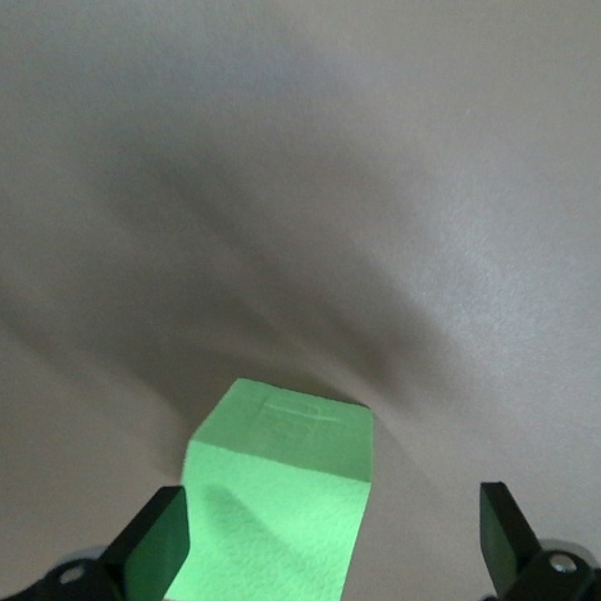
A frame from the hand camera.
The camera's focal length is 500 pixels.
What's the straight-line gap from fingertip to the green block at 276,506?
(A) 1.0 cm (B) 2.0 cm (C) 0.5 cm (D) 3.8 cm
B
